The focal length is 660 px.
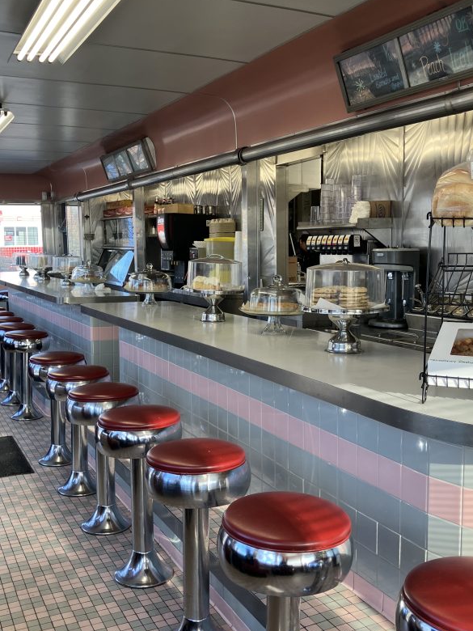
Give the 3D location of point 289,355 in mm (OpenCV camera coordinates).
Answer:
(227, 170, 2800)

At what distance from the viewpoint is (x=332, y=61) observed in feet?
14.4

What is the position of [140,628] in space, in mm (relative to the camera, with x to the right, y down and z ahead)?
(-387, 1261, 2641)

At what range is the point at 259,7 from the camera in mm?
3634

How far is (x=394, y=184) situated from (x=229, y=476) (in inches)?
130

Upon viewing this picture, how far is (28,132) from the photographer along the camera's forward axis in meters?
7.71

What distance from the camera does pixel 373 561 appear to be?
2365 millimetres

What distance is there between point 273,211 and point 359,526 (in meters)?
4.26

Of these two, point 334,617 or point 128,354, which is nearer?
point 334,617

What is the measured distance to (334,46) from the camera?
428cm

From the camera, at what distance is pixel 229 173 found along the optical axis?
7154 millimetres

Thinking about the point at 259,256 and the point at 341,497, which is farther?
the point at 259,256

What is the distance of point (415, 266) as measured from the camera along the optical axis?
446cm

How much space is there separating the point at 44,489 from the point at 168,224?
402 centimetres

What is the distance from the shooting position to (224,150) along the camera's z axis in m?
6.17

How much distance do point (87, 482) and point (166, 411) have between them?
1426 mm

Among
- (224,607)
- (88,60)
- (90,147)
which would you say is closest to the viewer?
(224,607)

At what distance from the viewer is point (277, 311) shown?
11.3ft

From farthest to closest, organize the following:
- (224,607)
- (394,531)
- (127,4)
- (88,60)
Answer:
(88,60) > (127,4) > (224,607) > (394,531)

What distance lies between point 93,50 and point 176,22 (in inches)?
31.7

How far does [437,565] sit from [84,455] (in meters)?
2.94

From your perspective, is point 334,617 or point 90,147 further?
point 90,147

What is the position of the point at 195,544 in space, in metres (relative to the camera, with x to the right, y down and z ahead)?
(-0.15, 0.85, 2.43)
